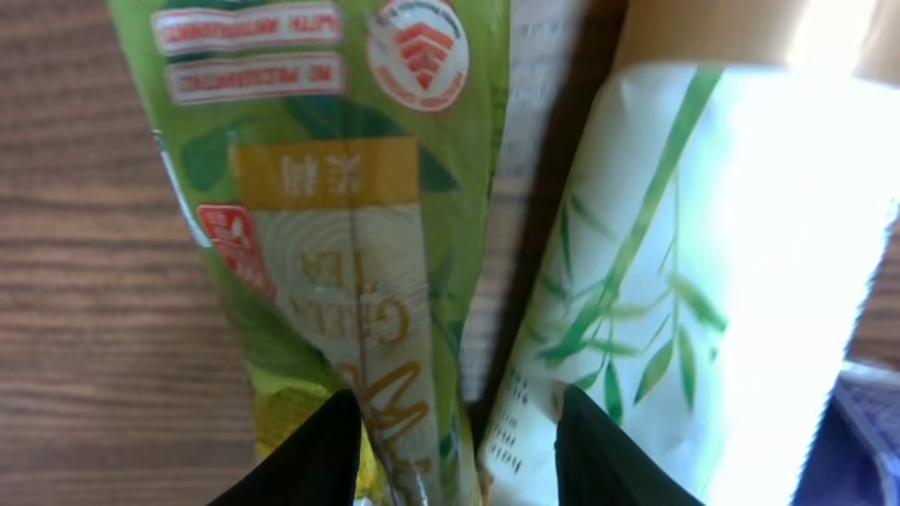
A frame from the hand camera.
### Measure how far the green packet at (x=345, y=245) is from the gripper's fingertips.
About 4.4cm.

